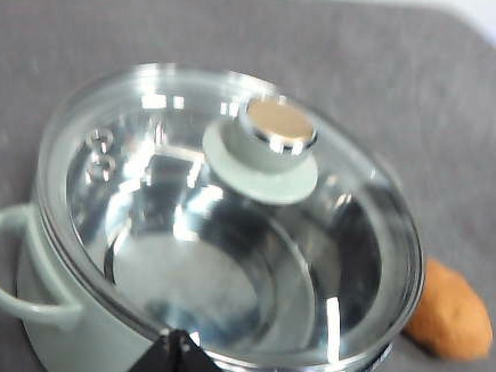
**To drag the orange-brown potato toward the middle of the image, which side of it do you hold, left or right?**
Left.

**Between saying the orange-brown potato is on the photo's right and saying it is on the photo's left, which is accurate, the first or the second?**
The first.

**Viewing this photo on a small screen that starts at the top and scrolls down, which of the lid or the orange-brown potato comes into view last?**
The orange-brown potato.

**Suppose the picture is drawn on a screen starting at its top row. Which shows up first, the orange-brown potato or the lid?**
The lid.

